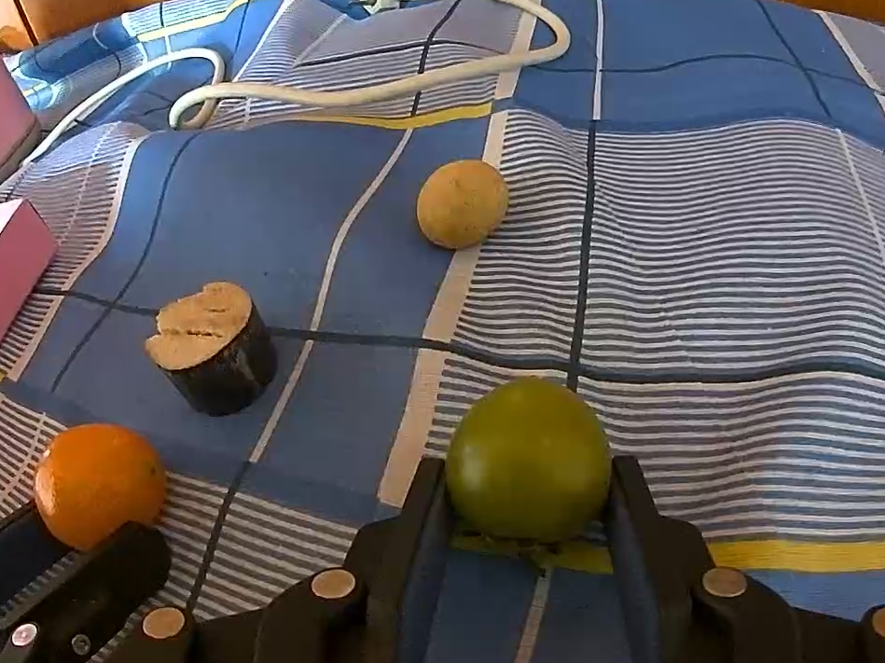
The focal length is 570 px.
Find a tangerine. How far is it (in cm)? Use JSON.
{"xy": [99, 497], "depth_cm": 10.6}
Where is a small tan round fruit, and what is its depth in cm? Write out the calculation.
Location: (461, 205)
Edges: (426, 239), (496, 169)
Size in pixels = √((496 − 426)² + (239 − 169)²) = 99 px
Physical size ≈ 3.0 cm
Depth = focal length × physical size / size in pixels = 570 × 3.0 / 99 = 17.3 cm
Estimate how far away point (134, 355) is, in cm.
15.7
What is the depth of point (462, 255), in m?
0.17
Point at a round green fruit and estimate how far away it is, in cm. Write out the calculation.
Location: (528, 457)
Edges: (445, 460), (611, 460)
Size in pixels = 611 − 445 = 166 px
Physical size ≈ 3.2 cm
Depth = focal length × physical size / size in pixels = 570 × 3.2 / 166 = 11.0 cm
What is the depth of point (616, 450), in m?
0.13
